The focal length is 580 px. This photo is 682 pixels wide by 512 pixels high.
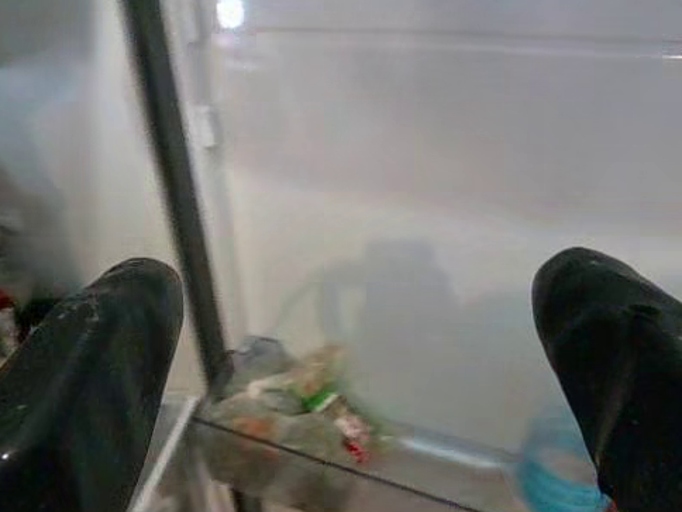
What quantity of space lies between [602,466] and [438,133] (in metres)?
0.364

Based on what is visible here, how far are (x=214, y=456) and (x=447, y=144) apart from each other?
340mm

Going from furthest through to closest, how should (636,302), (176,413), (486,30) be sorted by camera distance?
(176,413), (486,30), (636,302)

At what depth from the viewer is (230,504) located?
0.783 meters

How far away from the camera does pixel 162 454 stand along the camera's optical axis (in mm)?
601

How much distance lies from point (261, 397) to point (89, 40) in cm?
32.9

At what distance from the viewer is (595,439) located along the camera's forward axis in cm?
8.2

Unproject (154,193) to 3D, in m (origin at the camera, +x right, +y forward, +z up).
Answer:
(-0.168, 0.516, 0.056)

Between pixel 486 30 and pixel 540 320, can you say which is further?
pixel 486 30

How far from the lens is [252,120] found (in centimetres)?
45.4

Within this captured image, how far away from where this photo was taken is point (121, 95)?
47.0 cm

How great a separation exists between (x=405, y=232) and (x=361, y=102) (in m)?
0.112

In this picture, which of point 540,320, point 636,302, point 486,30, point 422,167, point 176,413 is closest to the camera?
point 636,302

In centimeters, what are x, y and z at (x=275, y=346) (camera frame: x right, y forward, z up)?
(-6.5, 56.8, -8.9)

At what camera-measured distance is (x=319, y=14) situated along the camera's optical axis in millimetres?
401

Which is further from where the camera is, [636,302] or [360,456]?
[360,456]

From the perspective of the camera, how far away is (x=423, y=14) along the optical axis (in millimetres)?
383

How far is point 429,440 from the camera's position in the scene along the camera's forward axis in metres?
0.565

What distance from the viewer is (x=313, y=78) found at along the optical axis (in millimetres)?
425

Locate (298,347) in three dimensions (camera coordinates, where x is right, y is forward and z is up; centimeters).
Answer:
(-4.3, 56.9, -9.0)

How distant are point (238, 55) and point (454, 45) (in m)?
0.158

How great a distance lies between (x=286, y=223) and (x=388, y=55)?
16.7cm

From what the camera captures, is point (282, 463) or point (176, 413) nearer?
point (282, 463)
